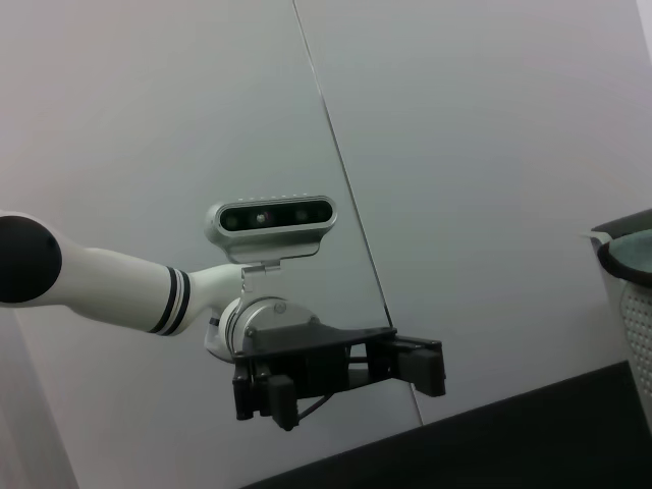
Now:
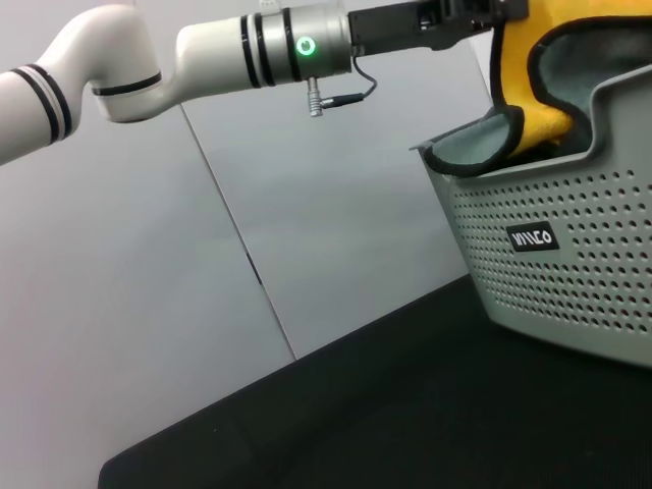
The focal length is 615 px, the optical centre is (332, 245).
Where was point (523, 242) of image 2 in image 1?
out of view
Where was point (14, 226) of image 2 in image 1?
[173, 256]
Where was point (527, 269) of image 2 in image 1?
out of view
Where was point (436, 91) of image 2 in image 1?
[614, 152]
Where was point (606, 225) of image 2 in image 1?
out of view
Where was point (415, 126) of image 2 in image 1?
[585, 190]
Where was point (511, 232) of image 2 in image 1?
out of view
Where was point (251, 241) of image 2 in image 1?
[390, 295]
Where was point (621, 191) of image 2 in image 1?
out of view
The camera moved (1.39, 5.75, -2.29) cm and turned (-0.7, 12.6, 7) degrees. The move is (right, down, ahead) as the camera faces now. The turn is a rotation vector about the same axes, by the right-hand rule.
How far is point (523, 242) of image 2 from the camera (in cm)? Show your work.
Match in image 1: out of view, so can't triangulate
Depth ≈ 50.1 cm
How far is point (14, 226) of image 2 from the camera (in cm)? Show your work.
Match in image 1: (173, 256)
Lens distortion: small
Without the rotation = (173, 256) rotated by (0.7, -12.6, -7) degrees = (20, 279)
Disparity in y = 279 - 226 = 53 px
Pixels from centre = 279 - 245 = 34 px
Depth = (focal length · move down - pixels from centre · move ahead) / disparity = (615 · 5.75 - 34 · (-2.29)) / 53 = (3536.25 - (-77.86)) / 53 = 3614.11 / 53 = 68.2 cm
